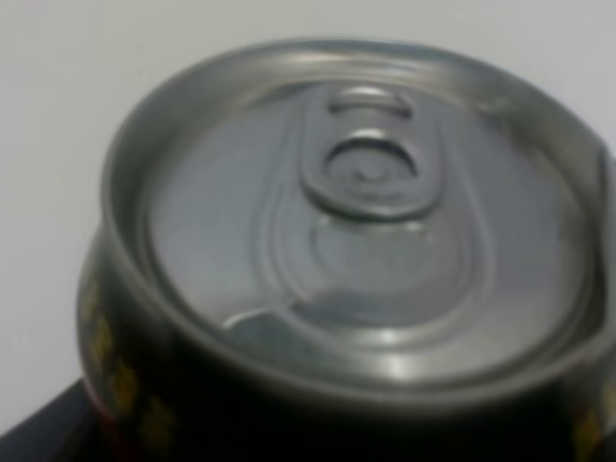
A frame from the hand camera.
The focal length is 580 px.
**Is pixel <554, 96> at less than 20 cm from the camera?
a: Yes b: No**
b

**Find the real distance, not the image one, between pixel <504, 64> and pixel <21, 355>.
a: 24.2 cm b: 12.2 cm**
a

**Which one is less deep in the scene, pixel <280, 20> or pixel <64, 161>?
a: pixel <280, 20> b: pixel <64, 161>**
b

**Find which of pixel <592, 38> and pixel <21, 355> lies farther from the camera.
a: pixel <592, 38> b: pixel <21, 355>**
a

